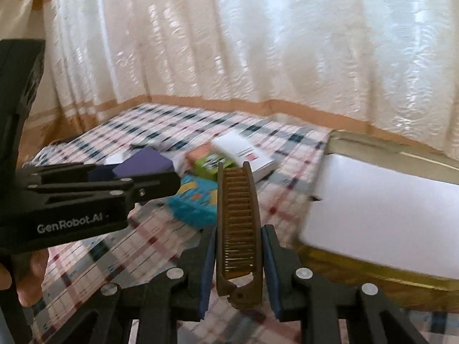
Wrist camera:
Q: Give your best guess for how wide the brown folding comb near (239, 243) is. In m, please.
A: My estimate is 0.023 meters.
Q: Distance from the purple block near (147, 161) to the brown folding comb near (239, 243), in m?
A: About 0.100 meters apart.
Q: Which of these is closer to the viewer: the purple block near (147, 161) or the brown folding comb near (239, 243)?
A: The closer one is the brown folding comb.
